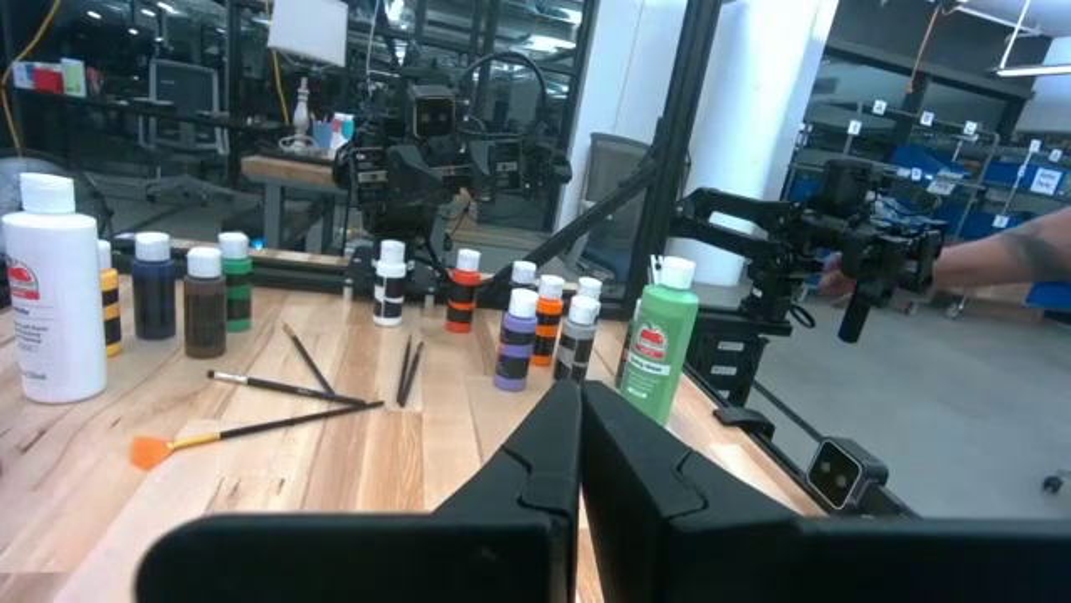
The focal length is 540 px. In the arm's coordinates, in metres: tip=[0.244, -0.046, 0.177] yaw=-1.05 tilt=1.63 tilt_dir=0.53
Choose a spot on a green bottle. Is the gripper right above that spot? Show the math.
Green bottle: at (661, 342)
Spot straight below the gripper: below the image
Error right in the image ≈ 0.113 m
Error up in the image ≈ 0.342 m
Image right, in the arm's axes = (cos(yaw), sin(yaw)) = (cos(-1.05), sin(-1.05)) = (0.498, -0.867)
Image up, in the arm's axes = (-sin(yaw), cos(yaw)) = (0.867, 0.498)
Move = error right × image right + error up × image up = 0.113 × (0.498, -0.867) + 0.342 × (0.867, 0.498) = (0.353, 0.072) m
Goal = tip + move = (0.244, -0.046) + (0.353, 0.072) = (0.597, 0.026) m
Length of the move = √(0.353² + 0.072²) = 0.360 m
Lined up (within 0.02 m)? 0.360 ≥ 0.02, so no
